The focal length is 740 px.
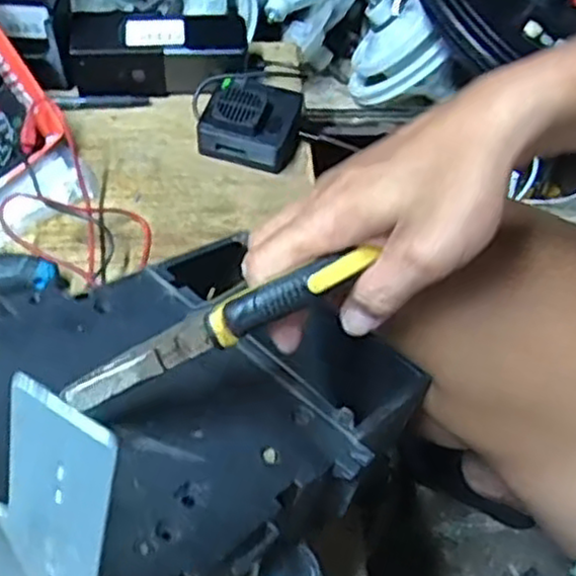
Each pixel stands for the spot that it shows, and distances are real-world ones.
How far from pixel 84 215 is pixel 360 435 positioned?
30.2 cm

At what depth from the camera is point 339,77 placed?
0.94m

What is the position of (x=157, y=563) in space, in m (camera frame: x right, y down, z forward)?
(-0.053, 0.112, 0.301)

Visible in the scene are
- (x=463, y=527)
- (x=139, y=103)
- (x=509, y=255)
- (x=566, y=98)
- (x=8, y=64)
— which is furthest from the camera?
(x=463, y=527)

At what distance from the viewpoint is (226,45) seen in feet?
2.16

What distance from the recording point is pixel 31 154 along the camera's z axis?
1.973 ft

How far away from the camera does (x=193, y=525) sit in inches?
12.68

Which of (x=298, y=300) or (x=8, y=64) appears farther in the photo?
(x=8, y=64)

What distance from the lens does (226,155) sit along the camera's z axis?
0.64 meters

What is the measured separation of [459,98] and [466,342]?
0.15m

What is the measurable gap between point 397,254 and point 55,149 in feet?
1.27

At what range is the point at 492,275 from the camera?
432mm

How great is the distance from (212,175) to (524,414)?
1.072 feet

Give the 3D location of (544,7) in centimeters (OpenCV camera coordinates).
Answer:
(26.9, -29.5, 78.3)

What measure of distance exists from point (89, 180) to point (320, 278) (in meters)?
0.36

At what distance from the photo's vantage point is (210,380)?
396mm

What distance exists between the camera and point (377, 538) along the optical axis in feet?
2.64

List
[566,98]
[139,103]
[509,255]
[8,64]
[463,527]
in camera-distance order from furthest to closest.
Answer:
[463,527] > [139,103] > [8,64] > [509,255] > [566,98]

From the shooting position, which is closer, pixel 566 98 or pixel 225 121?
pixel 566 98

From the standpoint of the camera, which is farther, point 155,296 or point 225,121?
point 225,121

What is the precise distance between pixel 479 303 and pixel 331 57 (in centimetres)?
58.0

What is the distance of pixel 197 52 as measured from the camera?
2.148ft

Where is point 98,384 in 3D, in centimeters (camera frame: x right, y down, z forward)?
(-8.1, 4.1, 31.5)
